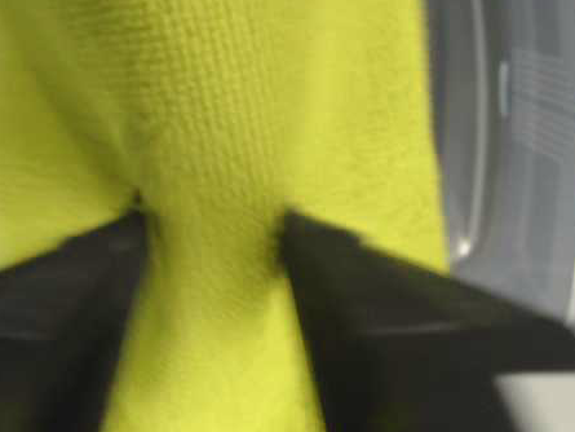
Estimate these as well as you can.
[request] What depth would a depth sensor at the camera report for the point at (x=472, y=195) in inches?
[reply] 11.7 inches
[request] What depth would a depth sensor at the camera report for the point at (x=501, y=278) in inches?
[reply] 11.9 inches
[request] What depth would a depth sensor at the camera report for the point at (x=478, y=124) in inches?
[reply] 11.5 inches
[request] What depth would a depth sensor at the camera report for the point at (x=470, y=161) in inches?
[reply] 11.6 inches
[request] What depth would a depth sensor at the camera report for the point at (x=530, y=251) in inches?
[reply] 11.8 inches
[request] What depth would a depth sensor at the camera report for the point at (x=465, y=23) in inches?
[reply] 11.2 inches
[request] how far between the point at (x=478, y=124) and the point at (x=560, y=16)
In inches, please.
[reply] 1.7 inches
